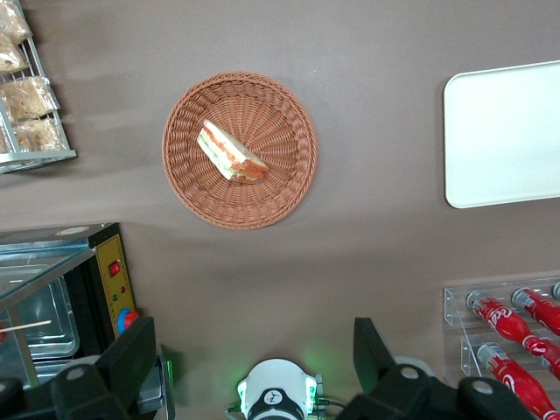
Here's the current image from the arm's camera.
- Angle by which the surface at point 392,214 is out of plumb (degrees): 90
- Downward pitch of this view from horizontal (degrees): 78
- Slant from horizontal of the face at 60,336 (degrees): 3
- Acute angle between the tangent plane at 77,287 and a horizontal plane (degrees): 5
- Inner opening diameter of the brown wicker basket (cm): 27.5
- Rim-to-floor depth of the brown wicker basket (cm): 4.0
